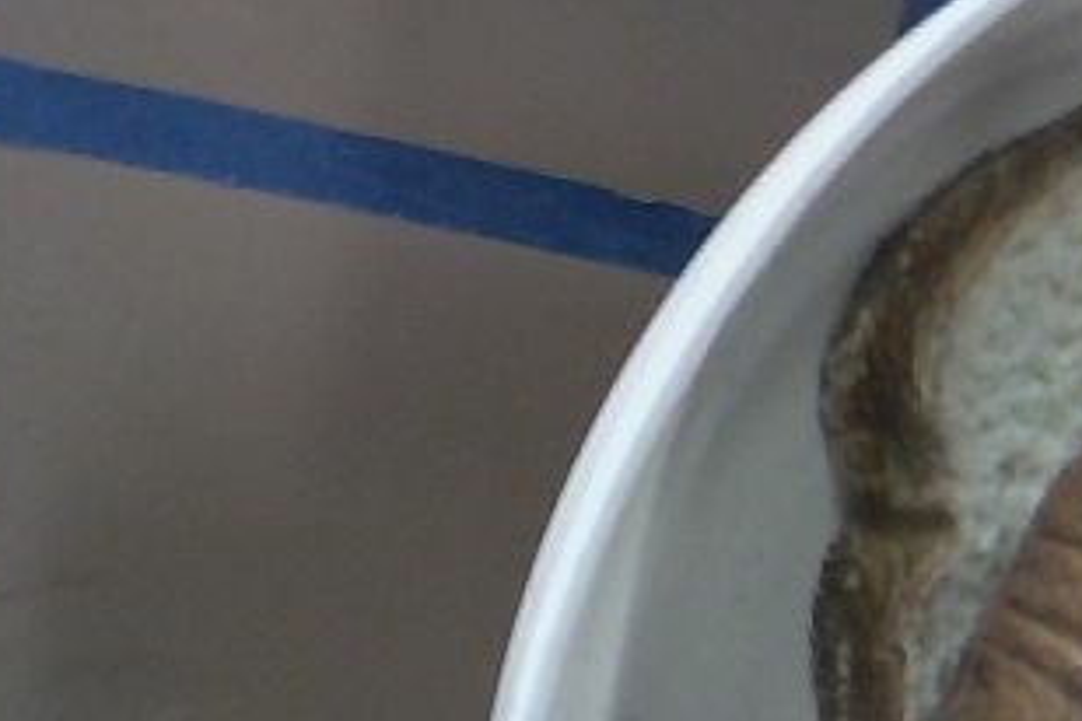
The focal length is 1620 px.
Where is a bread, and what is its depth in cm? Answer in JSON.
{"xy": [985, 344], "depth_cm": 15.8}
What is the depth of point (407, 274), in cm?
21.4
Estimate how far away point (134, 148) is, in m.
0.200
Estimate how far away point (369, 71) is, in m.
0.208
